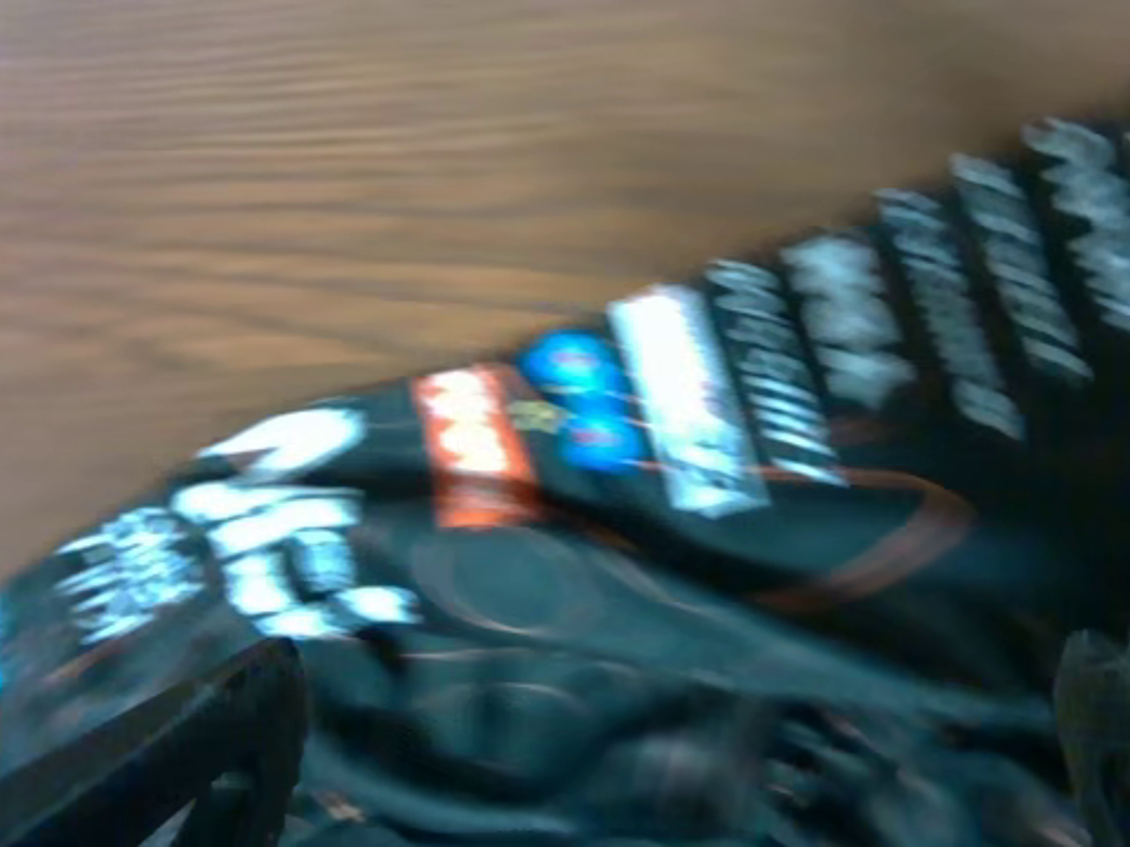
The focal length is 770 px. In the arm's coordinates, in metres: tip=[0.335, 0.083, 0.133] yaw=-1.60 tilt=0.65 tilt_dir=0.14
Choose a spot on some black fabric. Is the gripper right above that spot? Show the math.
Black fabric: pixel (683, 563)
Spot straight below the gripper: (734, 632)
Offset right in the picture ≈ -0.016 m
Offset up in the picture ≈ 0.021 m
Picture right, in the arm's axes = (cos(yaw), sin(yaw)) = (cos(-1.60), sin(-1.60)) = (-0.029, -1.000)
Picture up, in the arm's axes = (-sin(yaw), cos(yaw)) = (1.000, -0.029)
Move = offset right · picture right + offset up · picture up = -0.016 · (-0.029, -1.000) + 0.021 · (1.000, -0.029) = (0.021, 0.015) m
New position = tip + move = (0.335, 0.083) + (0.021, 0.015) = (0.356, 0.098) m
Length of the move = √(0.021² + 0.015²) = 0.026 m
Lined up (within 0.02 m)? 0.026 ≥ 0.02, so no
